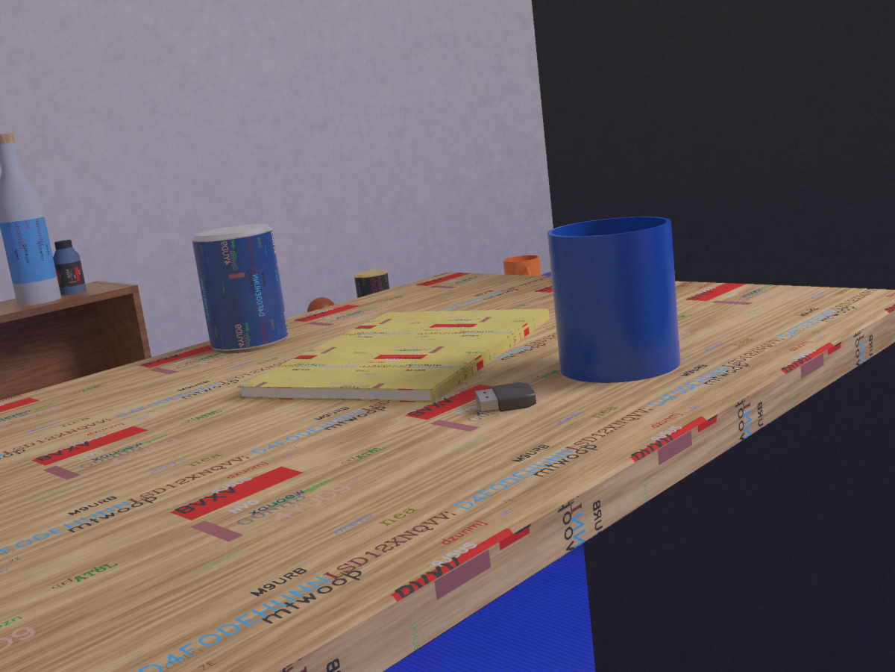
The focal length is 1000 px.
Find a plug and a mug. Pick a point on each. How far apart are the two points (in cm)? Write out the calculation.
Plug: pixel (506, 397), depth ≈ 64.9 cm
Mug: pixel (614, 299), depth ≈ 67.1 cm
Difference across the image ≈ 9.8 cm
Depth difference = 67.1 − 64.9 = 2.2 cm
Total distance = √(difference across the image² + depth difference²) = √(9.8² + 2.2²) = 10.0 cm
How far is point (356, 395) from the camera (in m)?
0.718
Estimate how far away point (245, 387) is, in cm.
75.7
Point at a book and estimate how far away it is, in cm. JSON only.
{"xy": [398, 357], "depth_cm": 78.9}
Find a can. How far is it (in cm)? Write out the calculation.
Location: (241, 288)
Edges: (230, 226), (251, 350)
Size in the image = √((251 − 230)² + (350 − 226)²) = 126 px
Real size ≈ 11.5 cm
Distance = focal length × real size / size in the image = 1000 × 11.5 / 126 = 91.3 cm
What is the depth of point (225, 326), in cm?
91.1
